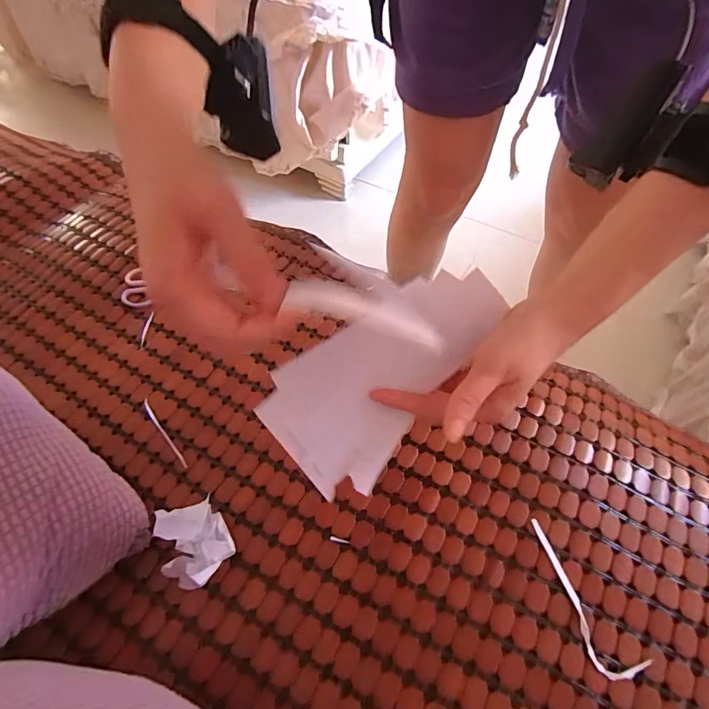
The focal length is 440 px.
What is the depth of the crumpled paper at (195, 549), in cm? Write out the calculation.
Opposite edges: (179, 508), (199, 588)
Physical size ≈ 6.5 cm
Size in pixels = √((199 − 179)² + (588 − 508)²) = 82 px
Distance = focal length × physical size ÷ size in pixels = 440 × 6.5 ÷ 82 = 34.9 cm
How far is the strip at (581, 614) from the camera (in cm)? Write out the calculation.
Opposite edges: (531, 520), (651, 666)
Physical size ≈ 15.4 cm
Size in pixels = √((651 − 531)² + (666 − 520)²) = 189 px
Distance = focal length × physical size ÷ size in pixels = 440 × 15.4 ÷ 189 = 35.9 cm
